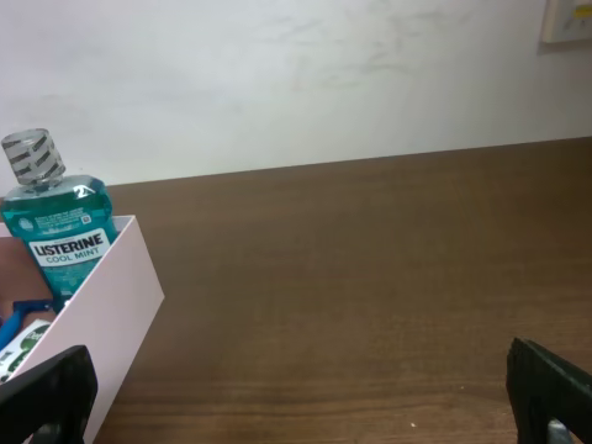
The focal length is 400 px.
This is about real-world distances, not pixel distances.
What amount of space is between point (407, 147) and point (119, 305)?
471 millimetres

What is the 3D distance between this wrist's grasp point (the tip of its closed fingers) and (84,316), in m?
0.219

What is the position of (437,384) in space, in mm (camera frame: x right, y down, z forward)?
(97, 112, 278)

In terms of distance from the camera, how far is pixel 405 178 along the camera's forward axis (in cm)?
54.8

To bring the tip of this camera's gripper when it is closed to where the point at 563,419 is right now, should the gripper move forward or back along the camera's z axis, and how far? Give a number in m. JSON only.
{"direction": "back", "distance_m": 0.018}

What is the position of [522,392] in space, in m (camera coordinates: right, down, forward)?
(0.050, 0.038, 0.089)

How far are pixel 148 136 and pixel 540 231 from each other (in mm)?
529

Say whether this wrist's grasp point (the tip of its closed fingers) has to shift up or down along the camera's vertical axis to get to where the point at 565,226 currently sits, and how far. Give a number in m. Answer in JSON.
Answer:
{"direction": "up", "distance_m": 0.030}

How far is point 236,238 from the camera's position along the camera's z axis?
1.512 ft

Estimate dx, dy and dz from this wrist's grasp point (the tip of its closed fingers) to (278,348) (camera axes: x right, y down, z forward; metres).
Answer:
(-0.012, 0.066, 0.223)

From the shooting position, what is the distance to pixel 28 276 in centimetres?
37.0

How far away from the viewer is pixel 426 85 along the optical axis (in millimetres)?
568

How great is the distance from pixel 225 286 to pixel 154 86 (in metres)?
0.338

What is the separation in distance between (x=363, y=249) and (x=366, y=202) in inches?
3.94

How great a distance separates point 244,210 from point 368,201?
0.157 metres

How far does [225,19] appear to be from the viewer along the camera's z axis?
0.522 metres

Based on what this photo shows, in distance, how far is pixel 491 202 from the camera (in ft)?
1.547

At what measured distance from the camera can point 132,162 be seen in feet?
2.045

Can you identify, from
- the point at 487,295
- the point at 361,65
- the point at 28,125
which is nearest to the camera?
the point at 487,295

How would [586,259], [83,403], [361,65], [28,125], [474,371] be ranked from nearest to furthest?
1. [83,403]
2. [474,371]
3. [586,259]
4. [361,65]
5. [28,125]

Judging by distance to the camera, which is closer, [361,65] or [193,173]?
[361,65]

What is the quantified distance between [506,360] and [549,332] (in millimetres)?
48

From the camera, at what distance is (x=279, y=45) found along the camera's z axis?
53.8 cm

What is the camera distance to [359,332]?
1.061 ft

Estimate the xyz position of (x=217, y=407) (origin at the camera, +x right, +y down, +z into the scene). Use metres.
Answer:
(-0.055, 0.130, 0.278)

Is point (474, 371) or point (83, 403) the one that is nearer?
point (83, 403)

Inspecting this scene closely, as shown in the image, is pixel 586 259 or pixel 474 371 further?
pixel 586 259
